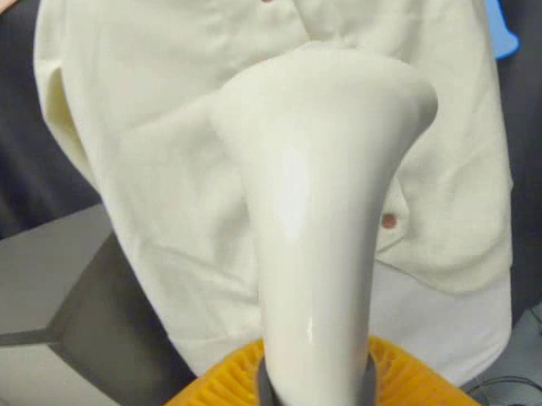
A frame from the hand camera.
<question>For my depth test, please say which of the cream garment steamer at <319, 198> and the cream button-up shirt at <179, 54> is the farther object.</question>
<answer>The cream button-up shirt.</answer>
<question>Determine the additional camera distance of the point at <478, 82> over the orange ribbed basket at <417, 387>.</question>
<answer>18.5 cm.</answer>
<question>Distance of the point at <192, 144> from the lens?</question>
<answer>29.2 cm.</answer>
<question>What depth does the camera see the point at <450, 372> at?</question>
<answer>39.4 cm.</answer>
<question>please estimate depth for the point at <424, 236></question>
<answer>32.2 cm.</answer>
